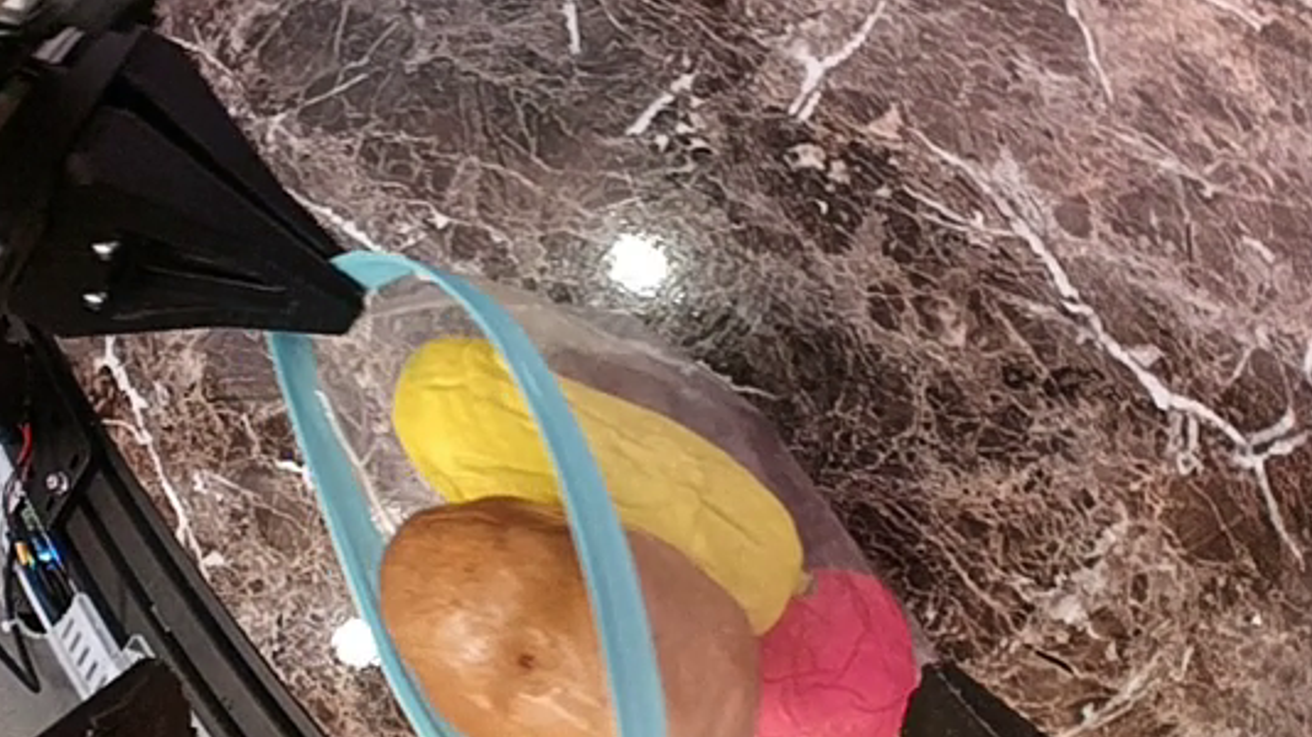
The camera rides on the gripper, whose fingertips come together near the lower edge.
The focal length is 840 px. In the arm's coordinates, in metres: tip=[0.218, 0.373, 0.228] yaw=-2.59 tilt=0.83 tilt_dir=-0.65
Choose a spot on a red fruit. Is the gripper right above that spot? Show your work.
Red fruit: pixel (843, 686)
Going straight down, the gripper lands at: (644, 677)
Error right in the image ≈ 0.029 m
Error up in the image ≈ -0.017 m
Image right, in the arm's axes = (cos(yaw), sin(yaw)) = (cos(-2.59), sin(-2.59)) = (-0.852, -0.524)
Image up, in the arm's axes = (-sin(yaw), cos(yaw)) = (0.524, -0.852)
Move = error right × image right + error up × image up = 0.029 × (-0.852, -0.524) + (-0.017) × (0.524, -0.852) = (-0.034, -0.001) m
New position = tip + move = (0.218, 0.373) + (-0.034, -0.001) = (0.184, 0.372) m
Distance to move = √((-0.034)² + (-0.001)²) = 0.034 m
Lined up (within 0.02 m)? 0.034 ≥ 0.02, so no
